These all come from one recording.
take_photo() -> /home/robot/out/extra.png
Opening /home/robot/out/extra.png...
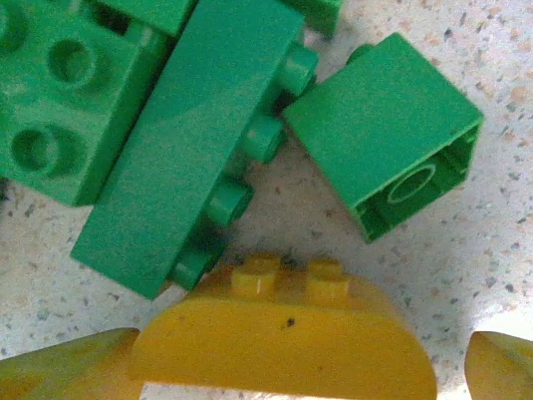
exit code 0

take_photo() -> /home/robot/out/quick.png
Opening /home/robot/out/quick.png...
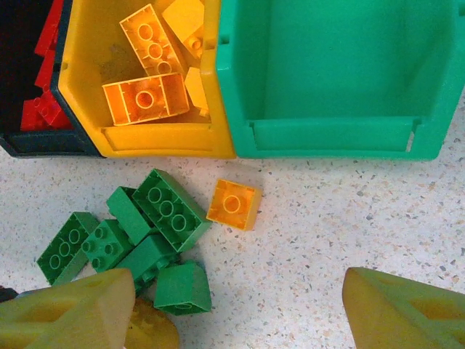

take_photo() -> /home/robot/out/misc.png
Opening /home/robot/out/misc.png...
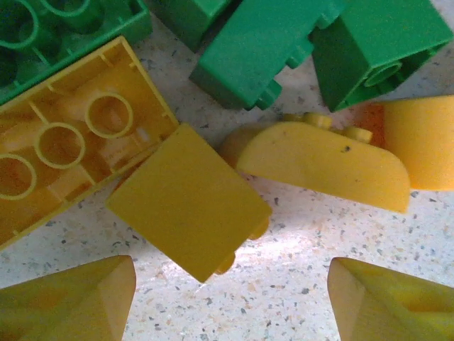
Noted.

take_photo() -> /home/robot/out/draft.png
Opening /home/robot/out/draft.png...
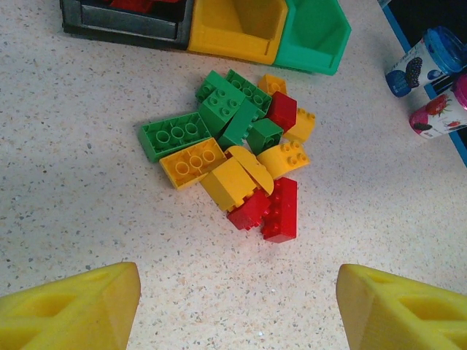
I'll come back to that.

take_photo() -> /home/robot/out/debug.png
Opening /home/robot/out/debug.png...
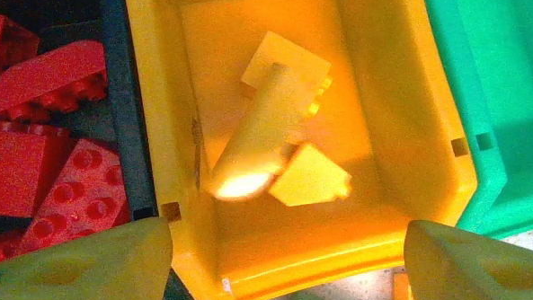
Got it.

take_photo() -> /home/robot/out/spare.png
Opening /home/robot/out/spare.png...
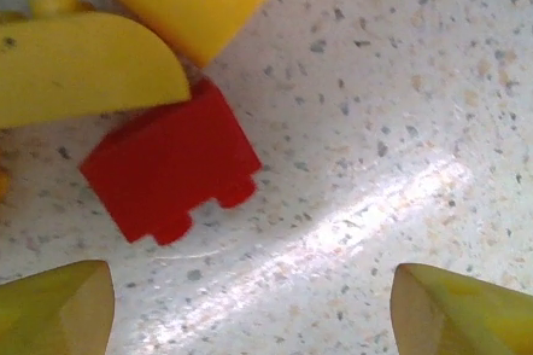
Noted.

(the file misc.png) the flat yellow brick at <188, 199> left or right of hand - left
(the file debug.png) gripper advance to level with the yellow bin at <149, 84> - 5.2cm
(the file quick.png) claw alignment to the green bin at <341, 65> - right by 7.8cm, up by 5.4cm
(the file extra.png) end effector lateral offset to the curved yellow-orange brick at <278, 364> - left by 0.5cm
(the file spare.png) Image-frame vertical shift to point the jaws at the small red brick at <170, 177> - up
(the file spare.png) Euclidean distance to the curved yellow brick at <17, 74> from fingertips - 6.1cm
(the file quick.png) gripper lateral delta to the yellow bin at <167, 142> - left by 5.1cm
